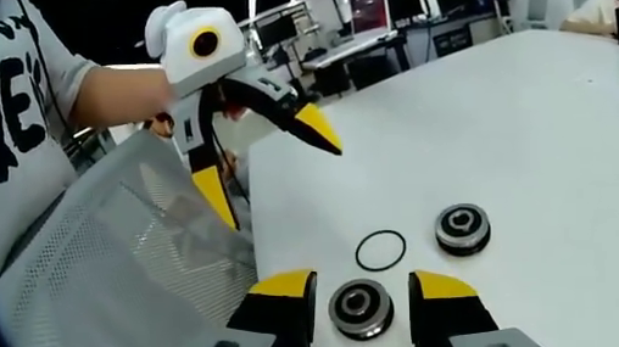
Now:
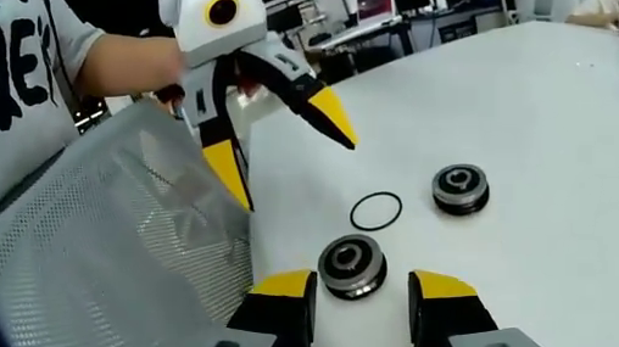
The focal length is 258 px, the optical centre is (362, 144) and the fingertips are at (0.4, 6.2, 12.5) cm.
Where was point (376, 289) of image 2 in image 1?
[384, 330]
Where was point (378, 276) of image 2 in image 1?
[386, 319]
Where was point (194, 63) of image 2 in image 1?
[181, 94]
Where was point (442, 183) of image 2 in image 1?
[445, 225]
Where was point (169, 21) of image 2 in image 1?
[156, 53]
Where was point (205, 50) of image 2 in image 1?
[191, 81]
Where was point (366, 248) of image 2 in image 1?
[374, 294]
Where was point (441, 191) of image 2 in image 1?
[444, 234]
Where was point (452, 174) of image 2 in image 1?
[454, 216]
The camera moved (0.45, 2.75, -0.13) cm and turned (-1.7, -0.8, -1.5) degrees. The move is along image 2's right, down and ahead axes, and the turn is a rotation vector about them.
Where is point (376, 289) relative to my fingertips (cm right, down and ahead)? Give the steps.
In image 1: (384, 330)
Lens distortion: too large to triangulate
Depth by eye: about 14.1 cm
Right of the camera: about 0.8 cm
Down from the camera: about 9.0 cm
Offset = (right, down, depth) - fingertips = (0.8, 9.0, 14.1) - (0.4, 6.2, 12.5) = (0.4, 2.8, 1.6) cm
Between the fingers? no
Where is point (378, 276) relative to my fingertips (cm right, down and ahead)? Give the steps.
In image 1: (386, 319)
Lens distortion: too large to triangulate
Depth by eye: about 13.7 cm
Right of the camera: about 0.9 cm
Down from the camera: about 7.8 cm
Offset = (right, down, depth) - fingertips = (0.9, 7.8, 13.7) - (0.4, 6.2, 12.5) = (0.5, 1.6, 1.2) cm
Between the fingers? maybe
